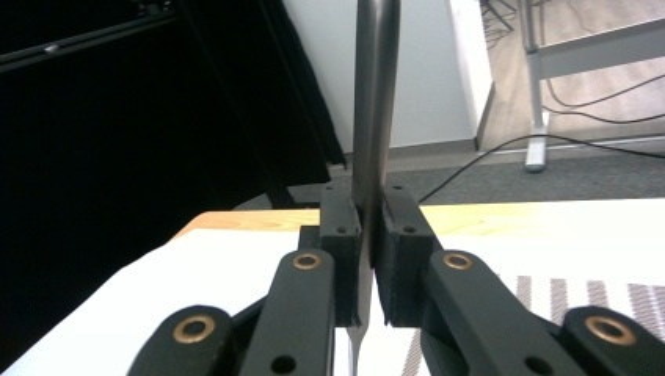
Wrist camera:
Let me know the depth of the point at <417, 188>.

approximately 1.65 m

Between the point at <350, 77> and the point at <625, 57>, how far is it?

approximately 1.16 m

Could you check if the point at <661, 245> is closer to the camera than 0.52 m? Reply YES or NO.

YES

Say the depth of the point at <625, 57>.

approximately 1.35 m

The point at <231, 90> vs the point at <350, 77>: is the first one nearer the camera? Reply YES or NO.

YES

